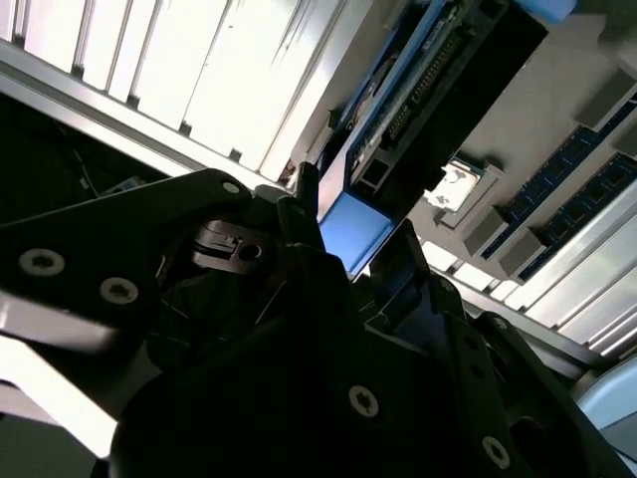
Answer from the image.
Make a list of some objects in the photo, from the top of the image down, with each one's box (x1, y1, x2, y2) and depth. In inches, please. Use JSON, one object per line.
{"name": "blue black electronic device", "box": [318, 0, 546, 275], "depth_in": 4.4}
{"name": "blue RAM module", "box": [482, 94, 637, 259], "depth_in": 9.8}
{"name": "blue RAM module", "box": [519, 153, 637, 281], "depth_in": 10.1}
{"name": "light blue plastic object", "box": [319, 192, 393, 275], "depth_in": 5.3}
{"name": "light blue plastic object", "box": [577, 357, 637, 476], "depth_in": 13.7}

